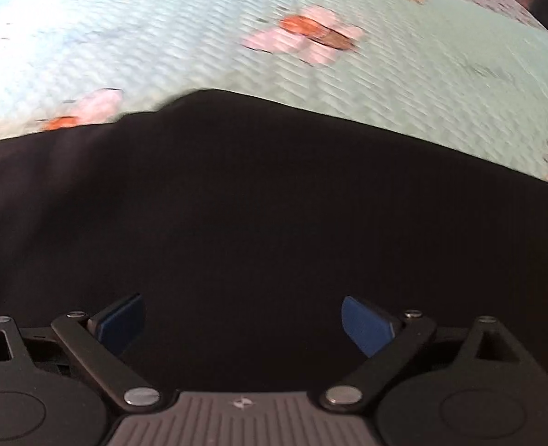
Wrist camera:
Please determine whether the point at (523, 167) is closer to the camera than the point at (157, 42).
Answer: yes
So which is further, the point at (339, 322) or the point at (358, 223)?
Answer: the point at (358, 223)
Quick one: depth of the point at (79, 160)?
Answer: 0.220 meters
